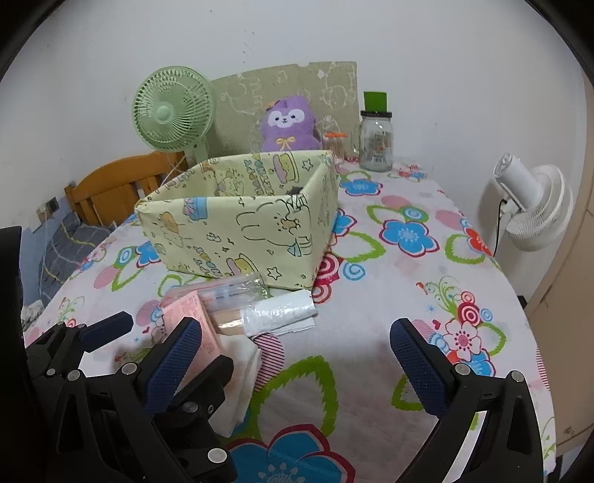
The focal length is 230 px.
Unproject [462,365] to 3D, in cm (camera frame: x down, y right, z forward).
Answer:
(4.2, 6.3, 6.2)

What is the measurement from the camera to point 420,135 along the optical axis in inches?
20.00

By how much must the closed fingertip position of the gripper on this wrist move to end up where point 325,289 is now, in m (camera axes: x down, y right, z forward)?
(-0.003, 0.028, 0.087)

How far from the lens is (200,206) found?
0.579 feet

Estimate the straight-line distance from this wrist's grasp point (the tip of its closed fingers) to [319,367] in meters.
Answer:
0.056

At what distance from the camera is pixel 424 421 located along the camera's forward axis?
4.15 inches

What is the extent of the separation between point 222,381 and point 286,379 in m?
0.059

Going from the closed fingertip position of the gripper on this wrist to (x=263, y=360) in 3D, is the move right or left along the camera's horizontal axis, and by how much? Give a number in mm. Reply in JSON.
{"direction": "left", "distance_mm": 25}

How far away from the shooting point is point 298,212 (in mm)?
159

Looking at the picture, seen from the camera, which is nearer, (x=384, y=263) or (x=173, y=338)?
(x=173, y=338)

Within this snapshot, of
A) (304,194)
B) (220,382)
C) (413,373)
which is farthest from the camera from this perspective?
(304,194)

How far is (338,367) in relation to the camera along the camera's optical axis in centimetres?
15.3

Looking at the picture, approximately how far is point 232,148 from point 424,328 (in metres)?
0.674

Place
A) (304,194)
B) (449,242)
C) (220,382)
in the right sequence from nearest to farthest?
(220,382)
(304,194)
(449,242)

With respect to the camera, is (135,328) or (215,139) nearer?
(135,328)

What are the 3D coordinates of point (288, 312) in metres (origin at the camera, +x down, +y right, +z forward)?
(0.047, -0.006, 0.181)

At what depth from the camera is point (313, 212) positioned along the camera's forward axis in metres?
0.173

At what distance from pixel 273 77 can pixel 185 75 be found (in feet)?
0.832

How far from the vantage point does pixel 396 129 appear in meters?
0.515

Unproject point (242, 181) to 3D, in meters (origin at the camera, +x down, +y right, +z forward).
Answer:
(-0.106, -0.077, 0.314)

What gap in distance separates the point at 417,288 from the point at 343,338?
0.302ft

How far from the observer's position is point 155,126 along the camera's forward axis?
0.382 meters

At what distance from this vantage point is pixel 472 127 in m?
0.440

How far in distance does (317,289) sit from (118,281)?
0.283 meters

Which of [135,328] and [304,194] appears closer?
[304,194]

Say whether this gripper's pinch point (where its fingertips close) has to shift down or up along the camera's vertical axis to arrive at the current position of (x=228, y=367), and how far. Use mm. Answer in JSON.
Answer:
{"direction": "down", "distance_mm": 27}

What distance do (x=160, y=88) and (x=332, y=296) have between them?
1.715ft
